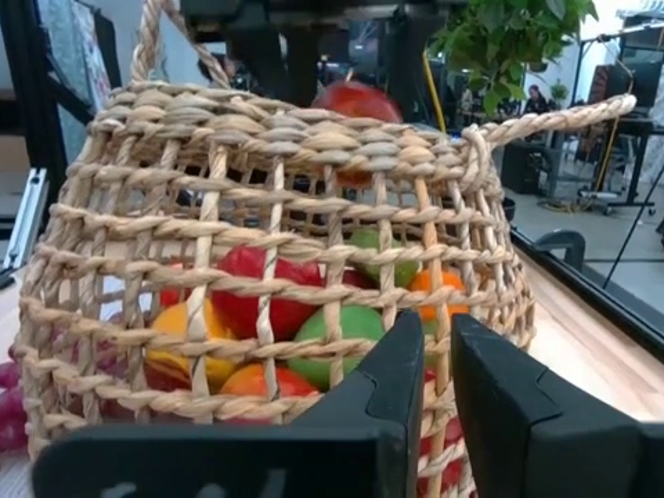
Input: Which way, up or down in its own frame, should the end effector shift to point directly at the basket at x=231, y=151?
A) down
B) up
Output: B
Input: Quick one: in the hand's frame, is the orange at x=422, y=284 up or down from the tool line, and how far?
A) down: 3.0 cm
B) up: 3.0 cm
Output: A
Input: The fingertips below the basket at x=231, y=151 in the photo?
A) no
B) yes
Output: B
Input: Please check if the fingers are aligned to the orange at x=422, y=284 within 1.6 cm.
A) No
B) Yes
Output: A
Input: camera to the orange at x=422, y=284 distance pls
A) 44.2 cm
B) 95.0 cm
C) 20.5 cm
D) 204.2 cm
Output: C
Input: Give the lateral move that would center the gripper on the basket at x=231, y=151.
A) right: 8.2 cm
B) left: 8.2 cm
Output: B
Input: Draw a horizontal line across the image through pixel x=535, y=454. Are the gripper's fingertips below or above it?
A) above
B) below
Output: A
